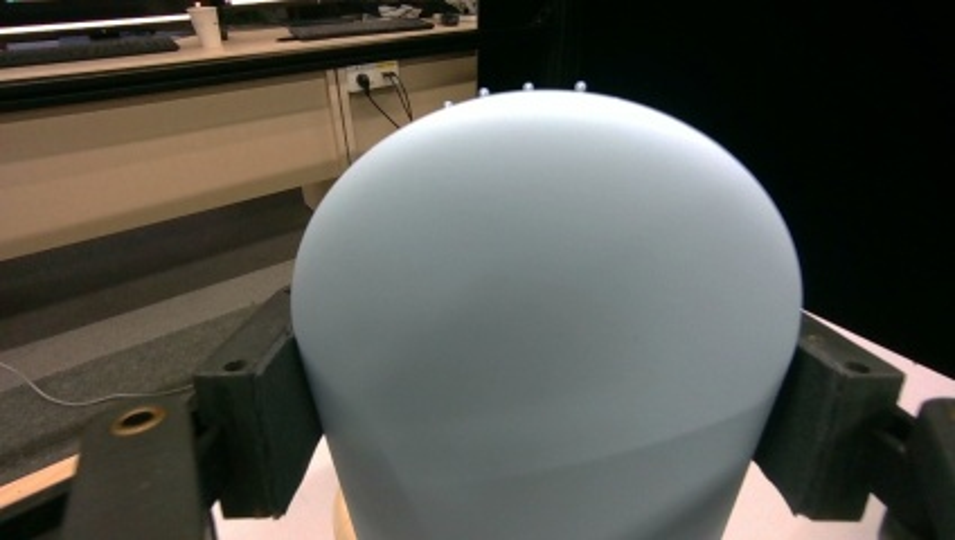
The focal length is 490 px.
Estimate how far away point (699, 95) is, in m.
1.048
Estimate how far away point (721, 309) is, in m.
0.067
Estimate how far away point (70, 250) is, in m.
1.854
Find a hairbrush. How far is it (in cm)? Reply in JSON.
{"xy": [541, 313], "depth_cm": 6.5}
